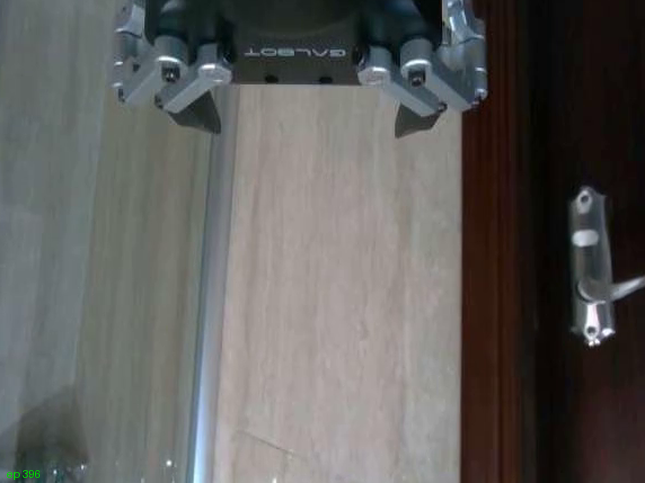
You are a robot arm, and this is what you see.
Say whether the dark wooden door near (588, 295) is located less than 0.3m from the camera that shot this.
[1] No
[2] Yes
1
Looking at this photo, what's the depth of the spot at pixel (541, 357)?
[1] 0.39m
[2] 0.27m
1
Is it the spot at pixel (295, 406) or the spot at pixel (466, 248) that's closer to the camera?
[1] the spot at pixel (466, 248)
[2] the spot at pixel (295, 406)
1
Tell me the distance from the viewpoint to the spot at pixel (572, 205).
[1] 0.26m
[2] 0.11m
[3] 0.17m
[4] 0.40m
4
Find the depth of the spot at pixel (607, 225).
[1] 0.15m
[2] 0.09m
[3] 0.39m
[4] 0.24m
3
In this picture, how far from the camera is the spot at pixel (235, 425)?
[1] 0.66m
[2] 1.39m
1
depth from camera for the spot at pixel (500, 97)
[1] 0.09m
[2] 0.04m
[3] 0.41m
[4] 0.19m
3
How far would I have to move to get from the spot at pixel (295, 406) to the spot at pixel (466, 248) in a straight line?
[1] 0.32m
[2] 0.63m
1
